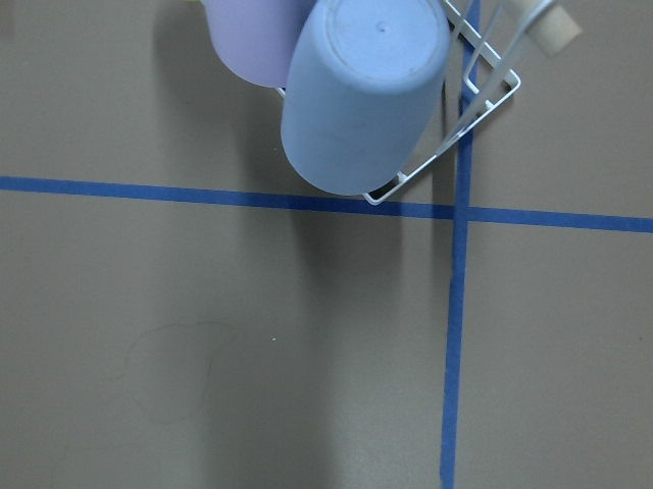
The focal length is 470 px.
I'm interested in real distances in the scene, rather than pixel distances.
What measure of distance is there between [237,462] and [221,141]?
23.7cm

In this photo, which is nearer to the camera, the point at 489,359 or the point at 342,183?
the point at 342,183

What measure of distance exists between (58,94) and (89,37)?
50 millimetres

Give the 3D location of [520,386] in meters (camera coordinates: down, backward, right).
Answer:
(0.102, -0.334, 0.138)

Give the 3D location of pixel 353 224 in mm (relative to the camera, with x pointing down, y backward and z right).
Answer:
(-13, -343, 20)

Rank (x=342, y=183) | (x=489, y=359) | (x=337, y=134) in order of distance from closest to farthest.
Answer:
1. (x=337, y=134)
2. (x=342, y=183)
3. (x=489, y=359)

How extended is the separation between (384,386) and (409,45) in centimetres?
24.3

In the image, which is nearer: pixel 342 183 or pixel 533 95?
pixel 342 183

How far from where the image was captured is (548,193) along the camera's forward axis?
0.340 meters

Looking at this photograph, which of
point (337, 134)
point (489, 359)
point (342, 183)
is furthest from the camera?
point (489, 359)

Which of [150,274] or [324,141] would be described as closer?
[324,141]

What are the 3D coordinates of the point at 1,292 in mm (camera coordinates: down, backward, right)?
(38, -351, -243)

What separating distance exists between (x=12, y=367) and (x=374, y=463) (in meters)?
0.273

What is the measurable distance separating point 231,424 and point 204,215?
6.07 inches

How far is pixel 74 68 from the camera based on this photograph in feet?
1.185

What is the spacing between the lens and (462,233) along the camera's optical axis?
34.2 centimetres

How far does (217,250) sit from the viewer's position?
34.7cm

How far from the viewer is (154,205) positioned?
0.351m

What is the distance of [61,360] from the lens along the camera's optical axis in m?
0.344

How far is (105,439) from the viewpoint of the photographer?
0.344 m

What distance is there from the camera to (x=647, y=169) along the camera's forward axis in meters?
0.337

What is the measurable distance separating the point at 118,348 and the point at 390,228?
0.717ft

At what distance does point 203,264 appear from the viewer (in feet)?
1.137
